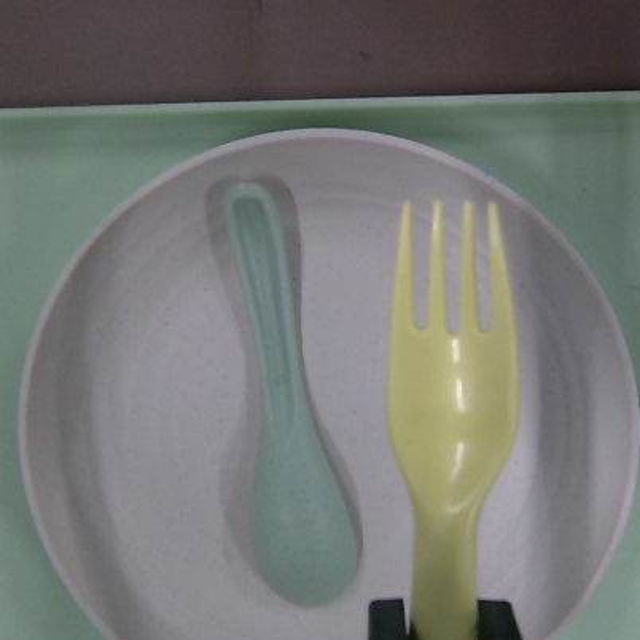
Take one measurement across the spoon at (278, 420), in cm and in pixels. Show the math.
True size ≈ 14.6 cm
Endpoints: (229, 190), (318, 604)
Apparent size = √((318 - 229)² + (604 - 190)²) = 423 px
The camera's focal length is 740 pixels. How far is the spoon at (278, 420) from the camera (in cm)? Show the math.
Distance from the camera = focal length · true size / apparent size = 740 · 14.6 / 423 = 25.5 cm
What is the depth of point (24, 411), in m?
0.230
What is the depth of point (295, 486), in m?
0.257
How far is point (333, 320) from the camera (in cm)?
24.9
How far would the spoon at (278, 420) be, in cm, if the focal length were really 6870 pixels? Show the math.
Distance from the camera = focal length · true size / apparent size = 6870 · 14.6 / 423 = 237.1 cm
